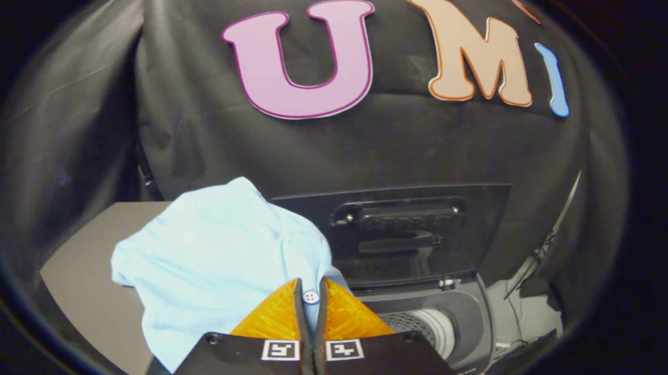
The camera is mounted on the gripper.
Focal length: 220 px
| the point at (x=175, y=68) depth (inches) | 12.6 |
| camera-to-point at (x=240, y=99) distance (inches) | 15.6 |
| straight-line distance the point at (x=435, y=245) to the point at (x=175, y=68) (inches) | 26.4 |
